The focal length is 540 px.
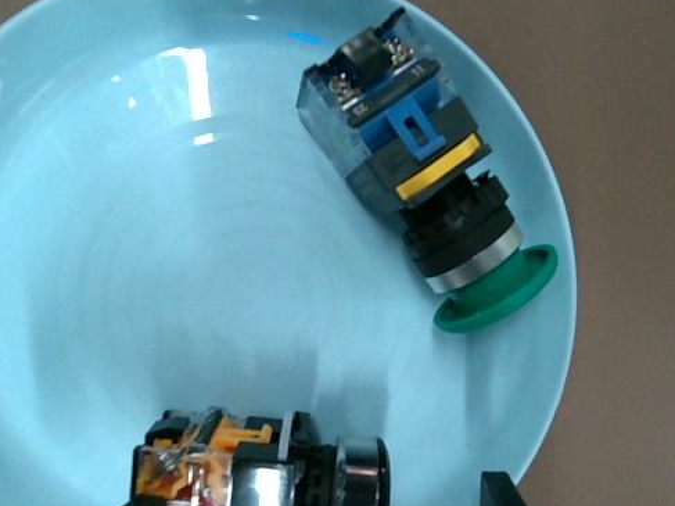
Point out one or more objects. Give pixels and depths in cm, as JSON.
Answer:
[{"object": "orange switch", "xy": [257, 491], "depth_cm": 12.6}]

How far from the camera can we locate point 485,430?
16.6 centimetres

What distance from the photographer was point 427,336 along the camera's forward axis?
16.7cm

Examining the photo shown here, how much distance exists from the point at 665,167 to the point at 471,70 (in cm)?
8.0

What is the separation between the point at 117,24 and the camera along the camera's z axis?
147mm

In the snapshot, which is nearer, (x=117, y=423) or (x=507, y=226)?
(x=507, y=226)

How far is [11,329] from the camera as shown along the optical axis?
15.5 cm

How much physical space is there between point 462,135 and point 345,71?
0.032 metres

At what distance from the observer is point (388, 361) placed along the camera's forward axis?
0.167m

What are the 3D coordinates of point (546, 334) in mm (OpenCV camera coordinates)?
(63, 24, 157)

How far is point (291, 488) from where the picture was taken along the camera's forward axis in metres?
0.127

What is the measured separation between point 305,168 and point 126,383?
8.3 centimetres

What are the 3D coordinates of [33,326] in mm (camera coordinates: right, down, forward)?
(-87, 21, 156)

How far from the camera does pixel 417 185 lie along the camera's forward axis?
130 millimetres

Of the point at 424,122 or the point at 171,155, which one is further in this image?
the point at 171,155

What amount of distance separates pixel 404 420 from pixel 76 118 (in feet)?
0.431

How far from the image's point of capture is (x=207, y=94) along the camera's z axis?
15.9 centimetres
